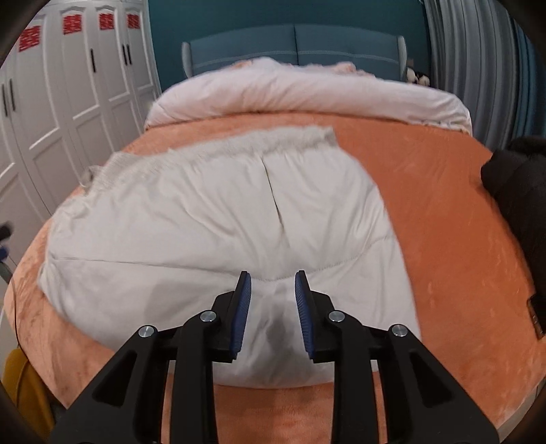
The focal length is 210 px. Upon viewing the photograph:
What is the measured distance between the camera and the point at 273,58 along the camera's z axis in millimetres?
1314

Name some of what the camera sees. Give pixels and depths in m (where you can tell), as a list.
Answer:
- dark garment (518,191)
- blue headboard (293,44): 1.244 m
- jacket (211,219)
- rolled pale pink duvet (306,98): 0.744 m

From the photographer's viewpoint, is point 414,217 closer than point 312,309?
No

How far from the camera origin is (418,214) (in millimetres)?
284

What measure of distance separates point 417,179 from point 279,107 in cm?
66.1

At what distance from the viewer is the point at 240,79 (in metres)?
0.786

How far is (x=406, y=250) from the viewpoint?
236 mm

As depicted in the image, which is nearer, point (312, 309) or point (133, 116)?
point (312, 309)

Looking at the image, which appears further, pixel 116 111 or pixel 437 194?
pixel 116 111

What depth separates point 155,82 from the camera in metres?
1.571

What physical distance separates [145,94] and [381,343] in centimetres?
230.6

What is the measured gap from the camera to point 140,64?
1.272 meters

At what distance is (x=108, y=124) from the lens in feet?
3.712

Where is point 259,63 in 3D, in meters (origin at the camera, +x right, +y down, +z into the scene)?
(-0.081, -1.035, 1.085)

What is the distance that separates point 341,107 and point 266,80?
0.343 m

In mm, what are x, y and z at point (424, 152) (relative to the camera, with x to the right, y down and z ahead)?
(447, -203, 471)

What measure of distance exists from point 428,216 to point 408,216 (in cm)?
4.3

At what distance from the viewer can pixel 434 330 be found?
0.149 meters
